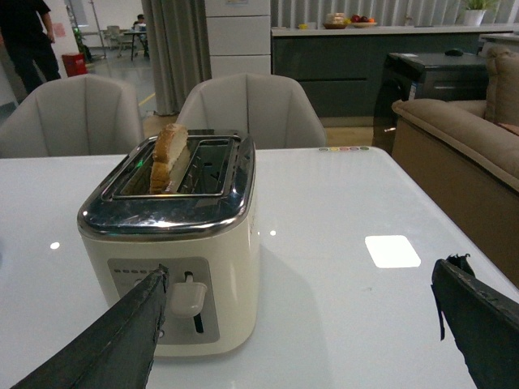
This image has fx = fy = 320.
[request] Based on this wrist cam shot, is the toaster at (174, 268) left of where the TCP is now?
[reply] yes
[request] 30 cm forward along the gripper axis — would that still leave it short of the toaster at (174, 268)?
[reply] no
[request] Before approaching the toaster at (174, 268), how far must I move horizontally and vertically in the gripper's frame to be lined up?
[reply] 7.8 cm left and 11.1 cm down
